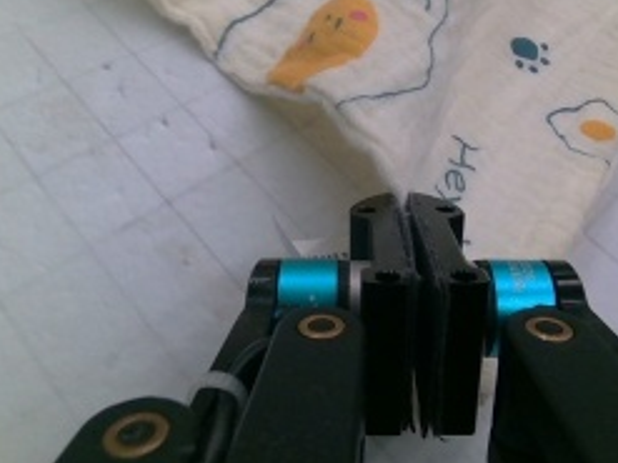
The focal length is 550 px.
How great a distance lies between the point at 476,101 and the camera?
0.534 ft

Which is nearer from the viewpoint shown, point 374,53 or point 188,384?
point 188,384

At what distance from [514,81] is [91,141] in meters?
0.127

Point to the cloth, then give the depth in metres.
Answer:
(469,38), 0.177 metres

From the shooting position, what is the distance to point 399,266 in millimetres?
81

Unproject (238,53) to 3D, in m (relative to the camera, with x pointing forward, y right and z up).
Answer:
(0.156, -0.020, 0.051)

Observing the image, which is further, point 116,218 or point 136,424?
point 116,218

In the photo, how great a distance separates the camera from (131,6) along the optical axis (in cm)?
16.6

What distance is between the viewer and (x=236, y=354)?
75 millimetres

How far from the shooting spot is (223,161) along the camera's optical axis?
0.459ft

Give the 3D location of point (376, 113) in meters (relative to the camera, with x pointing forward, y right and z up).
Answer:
(0.123, 0.016, 0.027)

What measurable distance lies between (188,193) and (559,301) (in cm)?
8.8

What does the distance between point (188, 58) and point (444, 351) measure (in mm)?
118

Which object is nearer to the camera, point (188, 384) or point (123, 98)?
point (188, 384)

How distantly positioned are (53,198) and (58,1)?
0.072 m

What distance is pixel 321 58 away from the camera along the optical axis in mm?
143

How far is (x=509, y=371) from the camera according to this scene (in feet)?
0.225

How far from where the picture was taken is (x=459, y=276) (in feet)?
0.252
